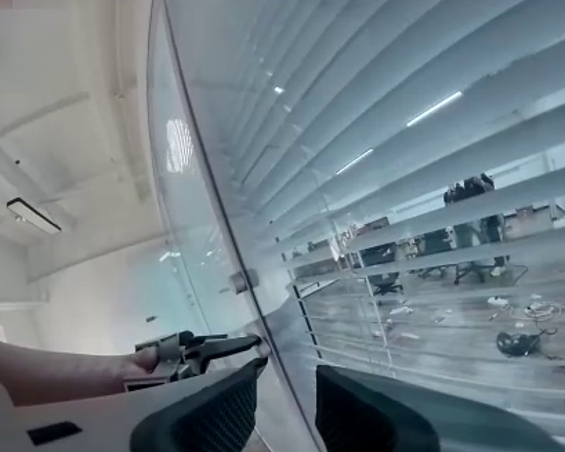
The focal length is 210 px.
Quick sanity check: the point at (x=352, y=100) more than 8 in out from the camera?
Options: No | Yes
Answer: No
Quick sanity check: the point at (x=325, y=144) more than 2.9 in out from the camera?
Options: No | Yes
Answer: Yes
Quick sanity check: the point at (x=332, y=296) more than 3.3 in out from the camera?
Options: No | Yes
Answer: Yes
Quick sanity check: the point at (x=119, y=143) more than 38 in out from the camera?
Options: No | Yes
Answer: Yes
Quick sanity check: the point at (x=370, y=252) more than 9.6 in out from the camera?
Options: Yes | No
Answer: No
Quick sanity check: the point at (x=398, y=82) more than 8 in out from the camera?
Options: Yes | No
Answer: No
